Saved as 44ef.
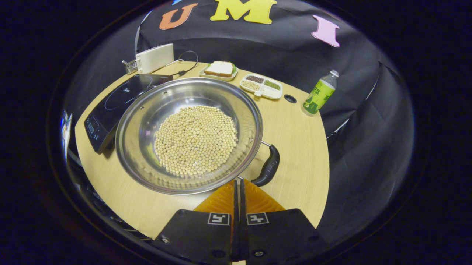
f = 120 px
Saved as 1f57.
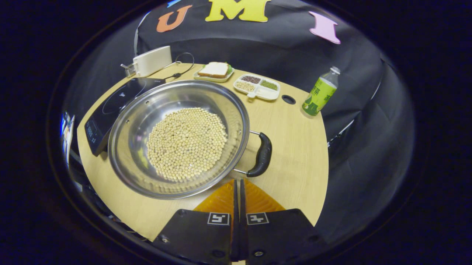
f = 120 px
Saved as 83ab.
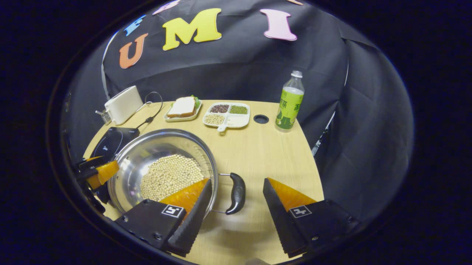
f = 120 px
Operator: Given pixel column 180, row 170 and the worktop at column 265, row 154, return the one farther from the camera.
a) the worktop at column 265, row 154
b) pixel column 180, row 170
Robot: a
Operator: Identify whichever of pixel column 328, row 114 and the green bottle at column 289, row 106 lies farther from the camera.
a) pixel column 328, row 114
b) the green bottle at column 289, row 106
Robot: a
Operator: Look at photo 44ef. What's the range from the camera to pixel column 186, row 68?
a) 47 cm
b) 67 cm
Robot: a
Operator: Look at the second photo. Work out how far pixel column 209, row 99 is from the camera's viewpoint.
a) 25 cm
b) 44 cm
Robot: a
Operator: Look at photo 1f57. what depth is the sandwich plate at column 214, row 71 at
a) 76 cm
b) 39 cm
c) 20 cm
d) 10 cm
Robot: b
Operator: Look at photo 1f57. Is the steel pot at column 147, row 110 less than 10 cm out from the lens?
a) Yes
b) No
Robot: b
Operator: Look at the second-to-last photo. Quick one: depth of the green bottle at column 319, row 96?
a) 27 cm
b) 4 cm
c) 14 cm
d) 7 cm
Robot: a
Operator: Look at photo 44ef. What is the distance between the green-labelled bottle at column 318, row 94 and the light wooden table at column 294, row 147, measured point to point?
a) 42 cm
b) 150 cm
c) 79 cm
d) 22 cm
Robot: d
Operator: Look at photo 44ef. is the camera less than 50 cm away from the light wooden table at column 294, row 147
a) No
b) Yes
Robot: b
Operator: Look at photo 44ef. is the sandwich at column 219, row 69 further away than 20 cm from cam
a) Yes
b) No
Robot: a
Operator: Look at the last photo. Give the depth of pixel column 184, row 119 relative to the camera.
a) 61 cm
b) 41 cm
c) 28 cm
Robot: b
